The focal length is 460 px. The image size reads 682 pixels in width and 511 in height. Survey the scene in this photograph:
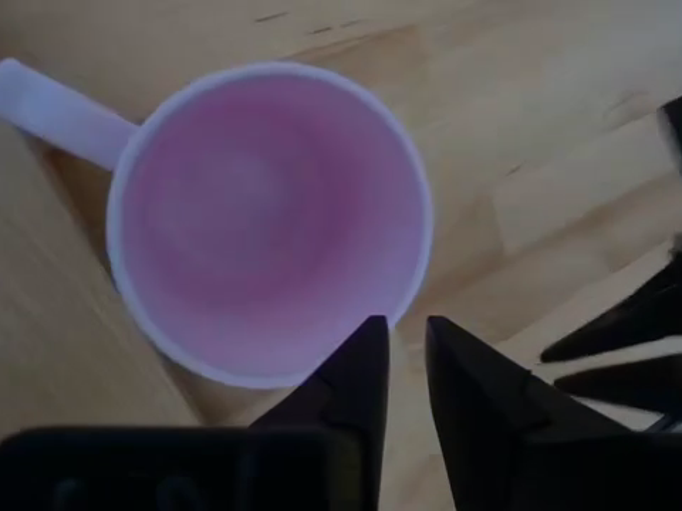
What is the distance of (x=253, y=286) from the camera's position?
196 mm

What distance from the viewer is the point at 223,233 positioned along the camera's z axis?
197 mm

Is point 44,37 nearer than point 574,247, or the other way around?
point 44,37

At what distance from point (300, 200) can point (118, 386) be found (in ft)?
0.323

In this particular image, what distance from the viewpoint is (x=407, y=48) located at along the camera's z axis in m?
0.219

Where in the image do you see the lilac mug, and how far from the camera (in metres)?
(267,237), 0.202 metres

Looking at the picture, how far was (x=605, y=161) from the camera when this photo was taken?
0.278 metres

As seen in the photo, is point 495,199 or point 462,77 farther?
point 495,199

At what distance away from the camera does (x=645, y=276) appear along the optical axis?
0.315 m

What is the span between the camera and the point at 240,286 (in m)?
0.196

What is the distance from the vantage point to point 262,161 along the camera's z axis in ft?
0.633

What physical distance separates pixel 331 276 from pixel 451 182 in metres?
0.105

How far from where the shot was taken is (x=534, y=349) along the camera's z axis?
293 mm

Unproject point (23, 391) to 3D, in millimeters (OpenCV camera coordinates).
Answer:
(-105, 45, 155)

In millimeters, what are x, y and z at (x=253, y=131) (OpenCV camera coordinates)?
(-35, -50, 185)

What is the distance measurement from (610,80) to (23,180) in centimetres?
29.6

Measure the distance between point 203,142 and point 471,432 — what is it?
154mm

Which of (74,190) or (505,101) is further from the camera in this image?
(505,101)
